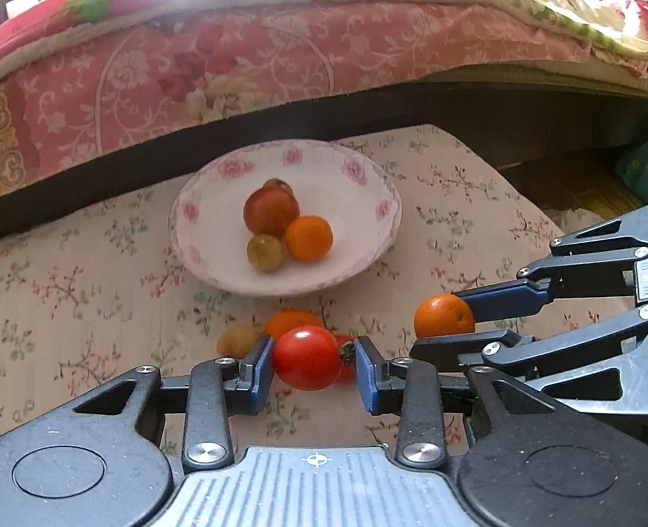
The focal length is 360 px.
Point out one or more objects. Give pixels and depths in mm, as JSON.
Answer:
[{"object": "pink quilt", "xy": [220, 62], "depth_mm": 307}, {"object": "white flowered bowl", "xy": [366, 194], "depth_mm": 304}, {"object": "red tomato", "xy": [306, 357], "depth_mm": 137}]

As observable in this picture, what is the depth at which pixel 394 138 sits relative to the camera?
39.6 cm

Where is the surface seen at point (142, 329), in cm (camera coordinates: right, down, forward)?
(-12.8, 4.7, 23.4)

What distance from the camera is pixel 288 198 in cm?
26.8

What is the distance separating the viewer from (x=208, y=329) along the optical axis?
0.778 ft

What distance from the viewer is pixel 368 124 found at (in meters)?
0.401

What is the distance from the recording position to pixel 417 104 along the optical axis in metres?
0.410

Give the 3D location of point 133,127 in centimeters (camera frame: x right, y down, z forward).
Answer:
(-18.5, -13.2, 30.4)

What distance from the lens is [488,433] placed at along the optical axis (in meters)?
0.065

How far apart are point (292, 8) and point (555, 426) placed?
1.277 ft

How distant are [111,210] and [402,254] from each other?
0.283 meters

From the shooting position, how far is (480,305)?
170mm

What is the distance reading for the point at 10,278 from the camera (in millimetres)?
256

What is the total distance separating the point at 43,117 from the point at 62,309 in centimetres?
19.5

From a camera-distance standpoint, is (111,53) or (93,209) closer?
(111,53)

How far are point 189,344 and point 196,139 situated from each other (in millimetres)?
214

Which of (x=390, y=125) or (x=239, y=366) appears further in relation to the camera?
(x=390, y=125)

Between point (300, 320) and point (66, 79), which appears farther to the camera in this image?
point (66, 79)
